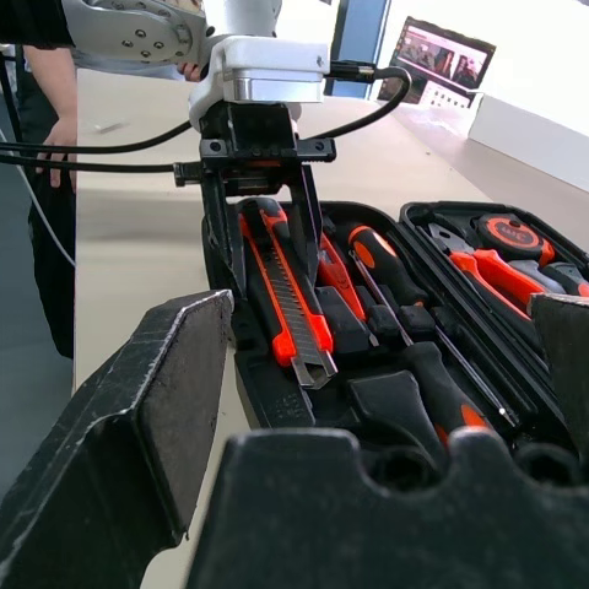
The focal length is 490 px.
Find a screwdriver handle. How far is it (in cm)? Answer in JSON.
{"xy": [373, 250], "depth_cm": 31.0}
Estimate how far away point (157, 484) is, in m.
0.062
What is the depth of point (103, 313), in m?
0.248
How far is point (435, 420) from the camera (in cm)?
21.7
